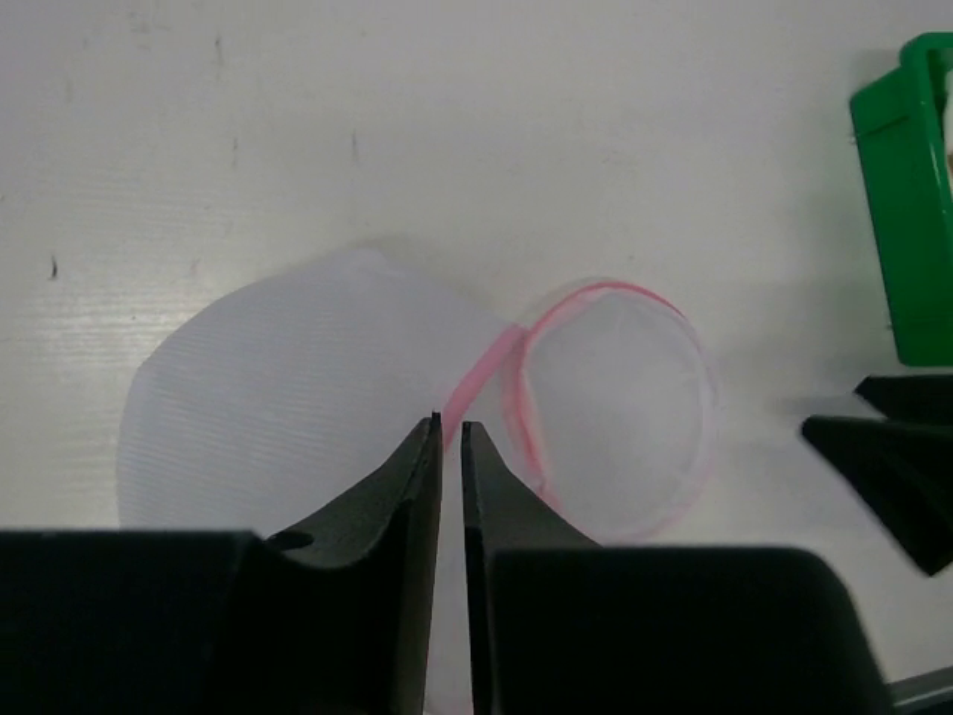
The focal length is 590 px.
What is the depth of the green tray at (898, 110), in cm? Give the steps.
Real span ≈ 22.5 cm
Edges: (901, 51), (901, 361)
Span in pixels = 361 − 51 = 310 px
Distance from the camera = focal length × real span / span in pixels = 590 × 22.5 / 310 = 42.8 cm
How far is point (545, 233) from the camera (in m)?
0.37
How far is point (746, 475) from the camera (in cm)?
40.6
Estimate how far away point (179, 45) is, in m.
0.31
